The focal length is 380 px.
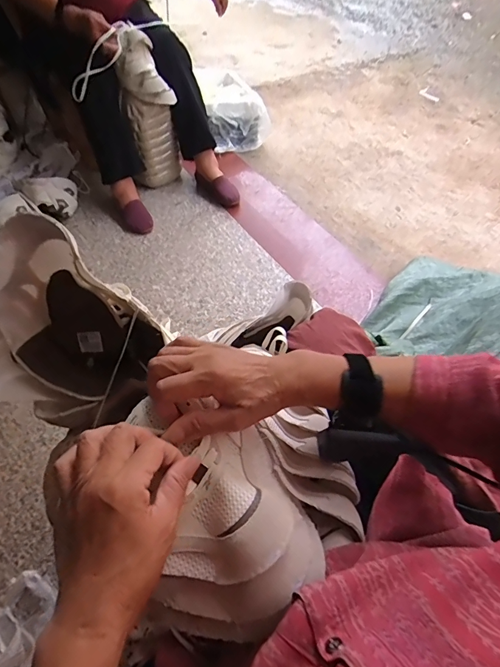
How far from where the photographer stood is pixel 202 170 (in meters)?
1.343

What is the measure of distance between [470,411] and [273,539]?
0.191m

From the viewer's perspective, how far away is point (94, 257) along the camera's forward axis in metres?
1.188

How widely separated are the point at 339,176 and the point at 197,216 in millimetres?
634

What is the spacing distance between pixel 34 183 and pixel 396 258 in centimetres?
120.2

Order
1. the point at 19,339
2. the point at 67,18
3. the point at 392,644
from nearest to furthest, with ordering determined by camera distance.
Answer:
the point at 392,644, the point at 19,339, the point at 67,18

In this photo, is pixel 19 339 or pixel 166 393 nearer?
pixel 166 393

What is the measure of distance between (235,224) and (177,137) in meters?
0.361

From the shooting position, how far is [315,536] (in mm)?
333

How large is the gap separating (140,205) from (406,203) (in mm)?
999

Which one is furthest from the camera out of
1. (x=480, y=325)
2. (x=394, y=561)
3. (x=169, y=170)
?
(x=169, y=170)

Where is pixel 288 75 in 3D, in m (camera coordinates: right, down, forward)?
(0.223, -1.489, 2.209)

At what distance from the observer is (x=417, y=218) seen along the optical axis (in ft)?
4.648

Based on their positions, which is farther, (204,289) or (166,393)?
(204,289)

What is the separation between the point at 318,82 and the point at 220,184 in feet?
3.849

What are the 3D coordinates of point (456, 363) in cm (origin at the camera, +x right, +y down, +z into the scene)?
(18.2, 2.6, 33.7)

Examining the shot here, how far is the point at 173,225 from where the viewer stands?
1284 mm

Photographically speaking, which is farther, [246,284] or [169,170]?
[169,170]

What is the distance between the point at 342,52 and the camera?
91.93 inches

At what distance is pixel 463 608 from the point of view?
0.736 ft

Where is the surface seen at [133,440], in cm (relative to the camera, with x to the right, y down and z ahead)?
(-9.1, 8.4, 29.7)

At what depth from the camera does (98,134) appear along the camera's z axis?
46.75 inches

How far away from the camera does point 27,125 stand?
1605 millimetres
